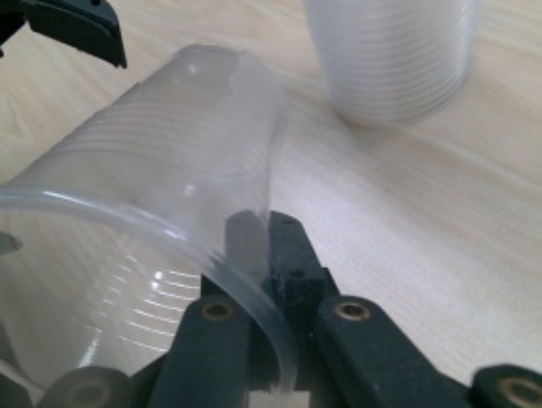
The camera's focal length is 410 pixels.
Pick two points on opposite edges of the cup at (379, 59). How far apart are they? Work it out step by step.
Physical size ~ 6.9 cm
Edges: (319, 59), (470, 59)
Size in pixels = 470 - 319 = 151 px
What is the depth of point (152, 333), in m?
0.15
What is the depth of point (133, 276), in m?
0.16
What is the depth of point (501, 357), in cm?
14.1
